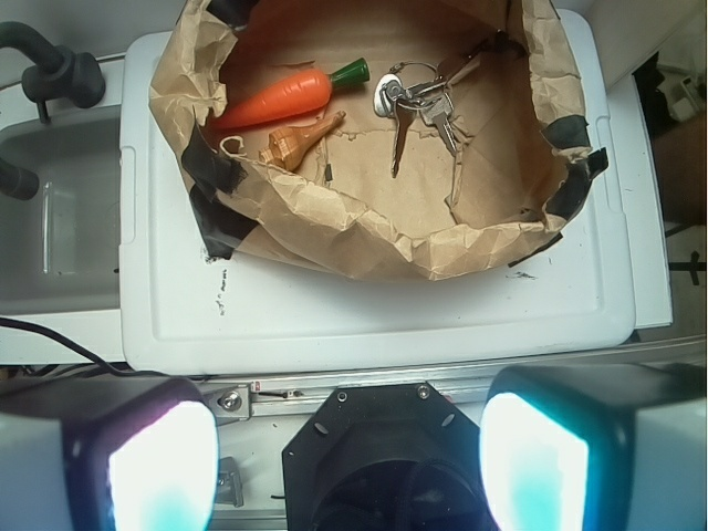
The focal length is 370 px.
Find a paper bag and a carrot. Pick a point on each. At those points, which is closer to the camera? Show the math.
Paper bag: pixel (364, 238), depth ≈ 18.1 cm
Carrot: pixel (282, 100), depth ≈ 28.2 cm
Compare the depths: 18.1 < 28.2
Answer: paper bag
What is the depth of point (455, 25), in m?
0.284
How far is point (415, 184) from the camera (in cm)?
28.9
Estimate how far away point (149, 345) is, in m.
0.276
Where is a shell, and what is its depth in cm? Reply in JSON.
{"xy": [298, 142], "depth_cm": 27.0}
